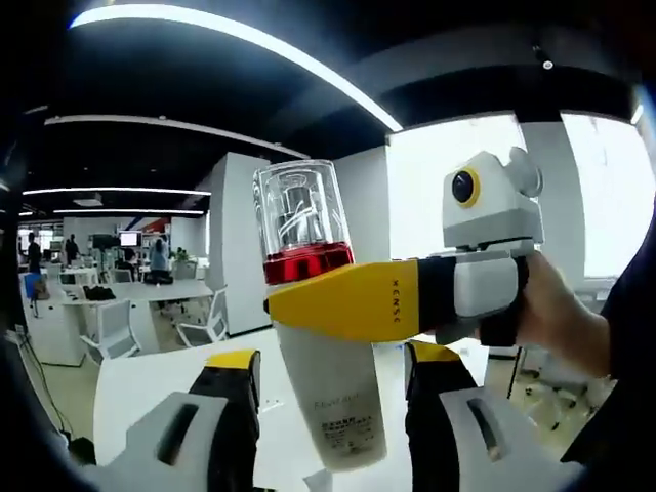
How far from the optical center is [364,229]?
2.83 m

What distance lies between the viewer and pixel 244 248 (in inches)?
114.03

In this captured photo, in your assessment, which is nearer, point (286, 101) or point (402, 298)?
point (402, 298)

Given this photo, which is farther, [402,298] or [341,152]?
[341,152]

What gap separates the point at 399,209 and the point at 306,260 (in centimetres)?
263.9

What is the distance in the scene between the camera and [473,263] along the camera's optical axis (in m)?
0.07

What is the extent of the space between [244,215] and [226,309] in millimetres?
1335

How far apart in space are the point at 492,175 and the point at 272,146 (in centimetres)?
307.3

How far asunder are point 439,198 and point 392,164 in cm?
76.5

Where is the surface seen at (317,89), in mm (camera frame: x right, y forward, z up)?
(-162, 1859, 1656)

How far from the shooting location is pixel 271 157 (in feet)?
11.01

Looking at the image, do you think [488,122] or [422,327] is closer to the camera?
[422,327]

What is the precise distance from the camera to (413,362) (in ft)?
0.27

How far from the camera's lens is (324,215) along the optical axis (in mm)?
85

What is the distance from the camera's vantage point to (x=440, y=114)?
207.9 centimetres

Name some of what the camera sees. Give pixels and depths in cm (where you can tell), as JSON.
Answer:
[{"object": "white column", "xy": [241, 246], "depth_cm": 286.1}, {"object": "white table", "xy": [144, 384]}, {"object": "clear cap", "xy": [297, 214]}, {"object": "white pump bottle", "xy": [333, 405], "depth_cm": 7.3}]

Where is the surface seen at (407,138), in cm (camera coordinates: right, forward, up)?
(94.9, 239.9, 136.3)

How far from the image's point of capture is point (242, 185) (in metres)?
2.85
